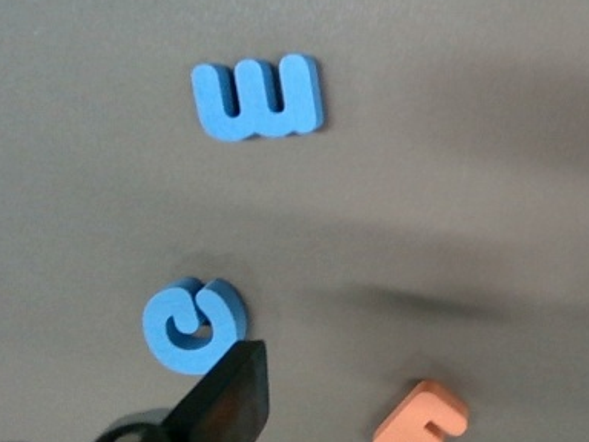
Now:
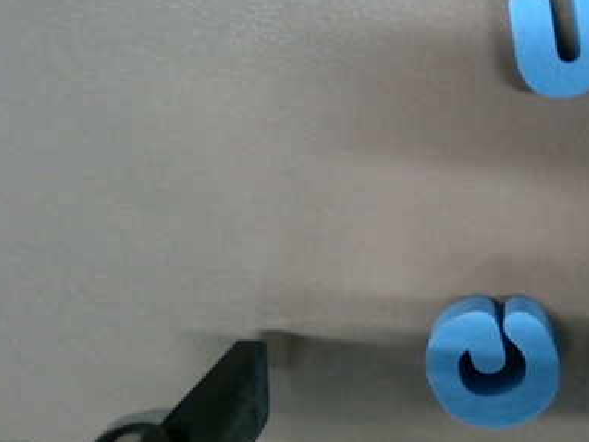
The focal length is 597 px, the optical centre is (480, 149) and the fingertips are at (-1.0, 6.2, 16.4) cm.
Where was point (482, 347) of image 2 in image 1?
[182, 314]
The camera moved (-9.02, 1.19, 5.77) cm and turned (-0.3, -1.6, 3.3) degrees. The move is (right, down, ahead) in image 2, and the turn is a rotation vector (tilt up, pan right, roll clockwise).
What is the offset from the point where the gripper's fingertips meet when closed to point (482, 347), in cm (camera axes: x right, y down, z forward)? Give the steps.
Same point in image 1: (182, 314)
Lens distortion: small
Corrected for the turn = (182, 314) rotated by (0.3, 1.6, -3.3) degrees = (213, 325)
Shift in x = 213 - 482 = -269 px
Pixels from centre = 213 - 480 = -267 px
Depth = (focal length * move right - pixels from centre * move ahead) / shift = (597 * (-9.02) - (-267) * 5.77) / (-269) = (-5384.94 - (-1540.59)) / (-269) = -3844.35 / (-269) = 14.3 cm
Right of the camera = (x - centre x) * depth / focal length = (482 - 480) * 14.3 / 597 = 0.0 cm
Down from the camera = (y - centre y) * depth / focal length = (347 - 149) * 14.3 / 597 = 4.7 cm
Offset = (right, down, depth) - fingertips = (0.0, 4.7, 14.3) - (-1.0, 6.2, 16.4) = (1.0, -1.5, -2.1) cm
Would closing now pinch that exact spot? maybe
